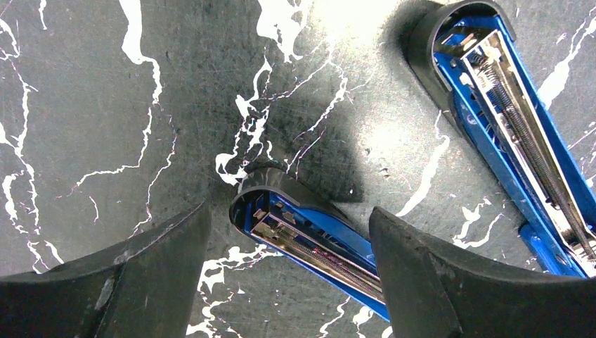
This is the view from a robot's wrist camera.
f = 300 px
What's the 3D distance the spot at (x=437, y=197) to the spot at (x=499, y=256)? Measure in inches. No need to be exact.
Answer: 3 inches
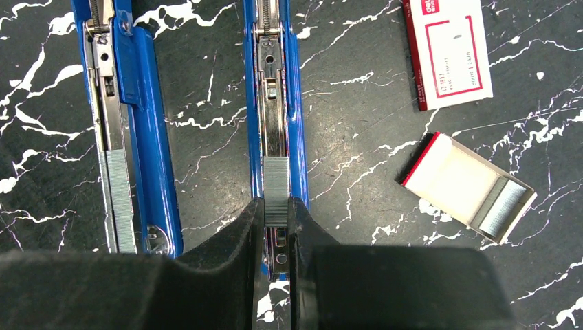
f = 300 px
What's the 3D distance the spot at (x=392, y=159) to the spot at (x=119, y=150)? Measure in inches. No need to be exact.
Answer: 6 inches
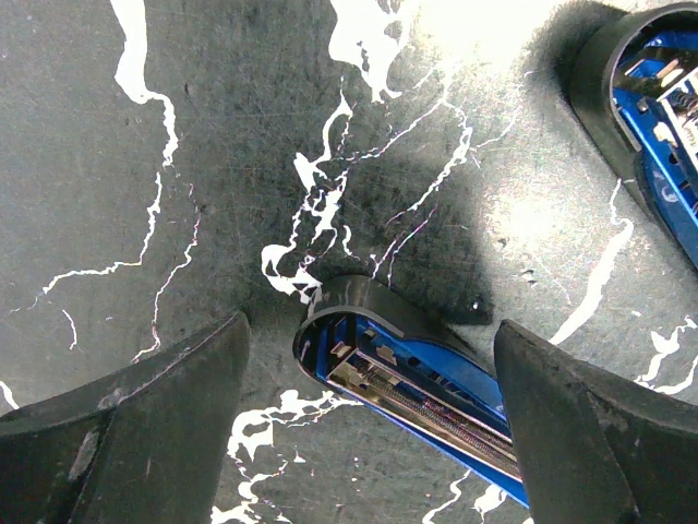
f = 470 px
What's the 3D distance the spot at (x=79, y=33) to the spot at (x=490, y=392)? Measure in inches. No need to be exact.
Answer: 6 inches
